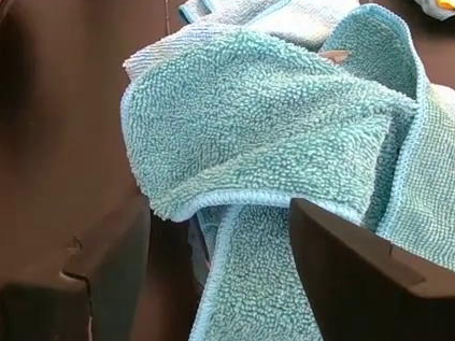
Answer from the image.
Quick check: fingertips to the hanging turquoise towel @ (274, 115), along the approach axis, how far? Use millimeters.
about 61 millimeters
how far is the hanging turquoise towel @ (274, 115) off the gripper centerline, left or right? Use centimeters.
2.9 centimeters right
